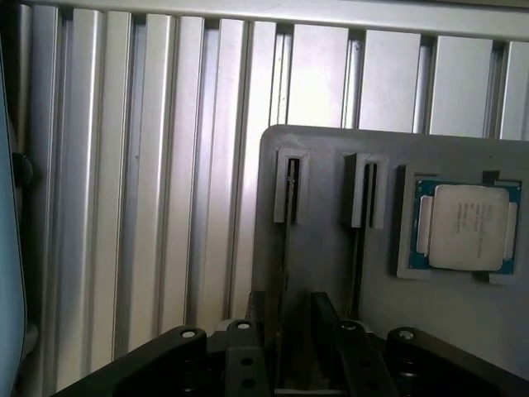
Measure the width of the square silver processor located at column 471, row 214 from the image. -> Approximately 3.7 cm.
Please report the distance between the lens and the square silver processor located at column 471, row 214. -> Somewhere near 15.9 cm.
